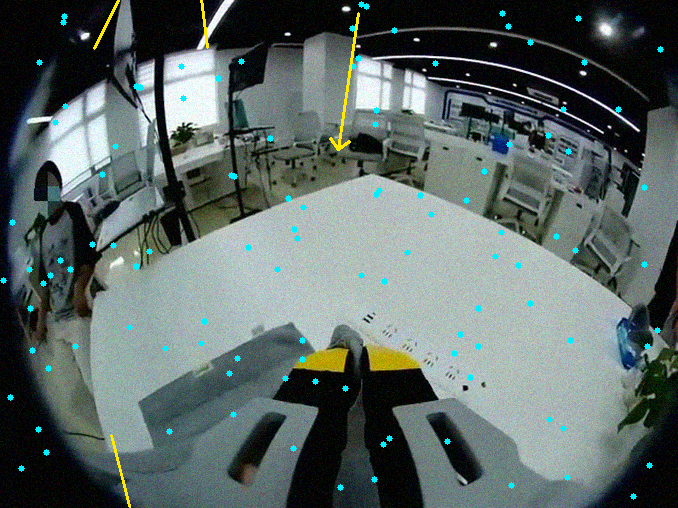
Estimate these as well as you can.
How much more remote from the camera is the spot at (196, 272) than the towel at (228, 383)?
0.6 feet
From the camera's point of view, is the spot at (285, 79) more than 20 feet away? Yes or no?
no
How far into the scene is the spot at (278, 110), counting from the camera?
12.3 feet
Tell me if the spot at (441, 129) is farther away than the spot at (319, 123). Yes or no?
yes
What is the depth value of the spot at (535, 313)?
1.2 feet
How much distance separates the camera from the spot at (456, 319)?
1.2 feet
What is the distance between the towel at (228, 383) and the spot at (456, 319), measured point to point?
1.3 feet
